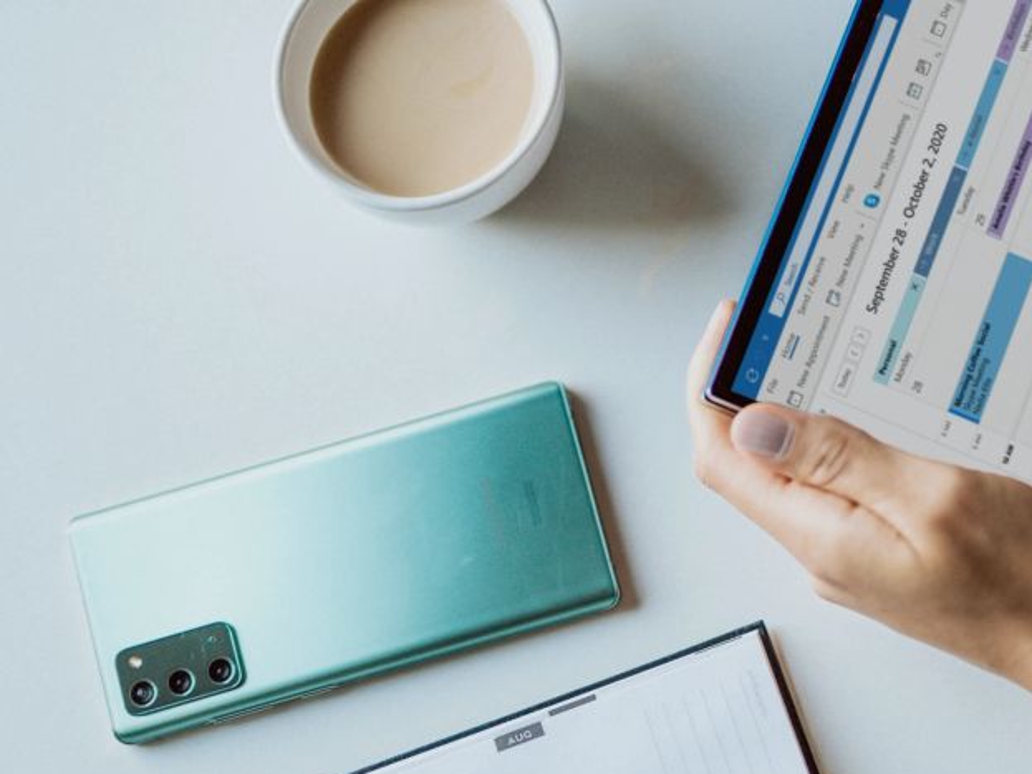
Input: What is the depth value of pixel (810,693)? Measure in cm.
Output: Estimated at 62.2 centimeters.
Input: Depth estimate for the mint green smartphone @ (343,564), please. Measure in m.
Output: Roughly 0.622 meters from the viewpoint.
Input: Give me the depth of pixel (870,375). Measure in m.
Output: It's about 0.585 meters away.
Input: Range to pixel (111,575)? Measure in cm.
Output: Its depth is about 63.1 centimeters.
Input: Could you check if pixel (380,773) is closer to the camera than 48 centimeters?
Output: No
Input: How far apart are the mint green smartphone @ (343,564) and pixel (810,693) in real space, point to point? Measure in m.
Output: 0.148 meters or so.
